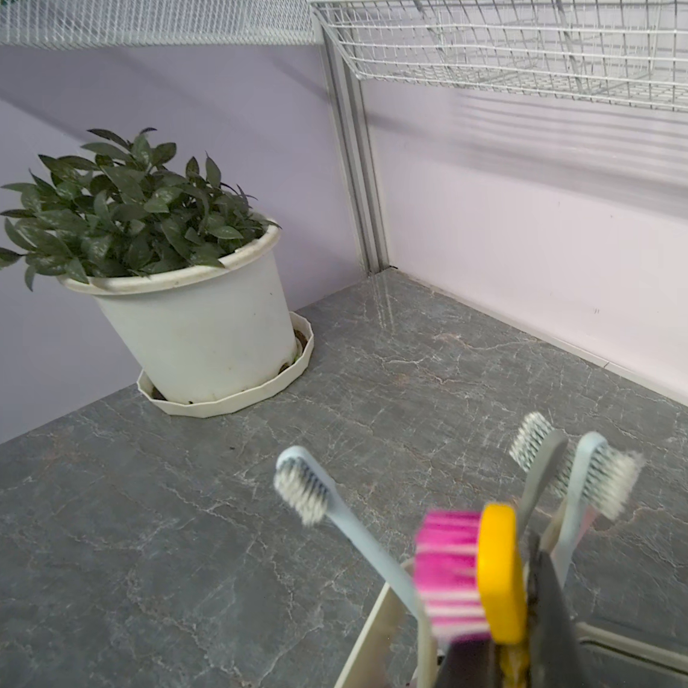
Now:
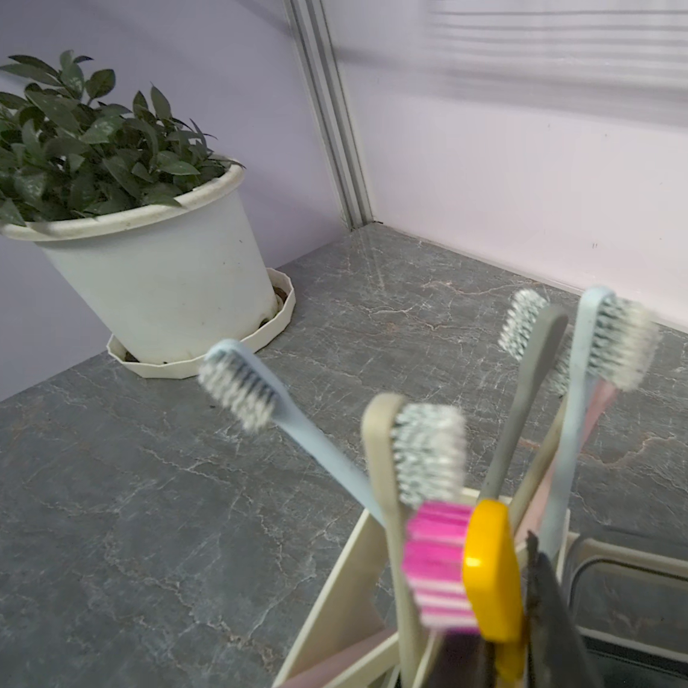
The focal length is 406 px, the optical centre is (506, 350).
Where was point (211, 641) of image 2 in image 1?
[224, 685]
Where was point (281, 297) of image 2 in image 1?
[301, 342]
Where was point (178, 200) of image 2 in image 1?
[221, 261]
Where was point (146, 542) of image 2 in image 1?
[166, 581]
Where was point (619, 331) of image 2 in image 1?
[606, 476]
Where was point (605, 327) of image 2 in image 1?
[596, 469]
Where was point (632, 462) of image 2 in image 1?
[622, 531]
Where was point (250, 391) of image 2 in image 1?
[311, 493]
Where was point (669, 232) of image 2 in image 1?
[666, 309]
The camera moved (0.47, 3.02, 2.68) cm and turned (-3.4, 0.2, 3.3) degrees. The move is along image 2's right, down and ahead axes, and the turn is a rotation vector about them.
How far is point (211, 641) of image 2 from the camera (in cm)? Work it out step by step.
In image 1: (224, 685)
Lens distortion: small, but non-square pixels can throw off triangulation
Estimated depth ≈ 21.8 cm
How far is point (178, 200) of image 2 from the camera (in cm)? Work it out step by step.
In image 1: (221, 261)
Lens distortion: small, but non-square pixels can throw off triangulation
Estimated depth ≈ 30.0 cm
